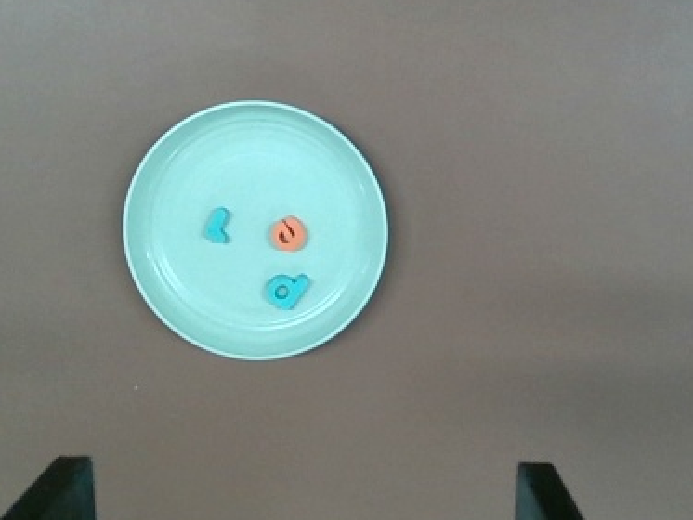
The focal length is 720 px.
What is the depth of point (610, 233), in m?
0.57
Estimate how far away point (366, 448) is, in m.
0.59
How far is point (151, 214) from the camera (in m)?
0.55
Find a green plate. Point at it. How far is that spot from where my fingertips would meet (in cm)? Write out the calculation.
Where the fingertips would meet: at (312, 478), depth: about 16.4 cm
Green plate: at (236, 168), depth: about 55.3 cm
Forward = object depth - fingertip depth = 55.3 - 16.4 = 38.9 cm
Right of the fingertips: about -8.3 cm
Down from the fingertips: about -9.7 cm
Distance = sqrt(forward^2 + right^2 + down^2) = sqrt(38.9^2 + (-8.3)^2 + (-9.7)^2) = 40.9 cm
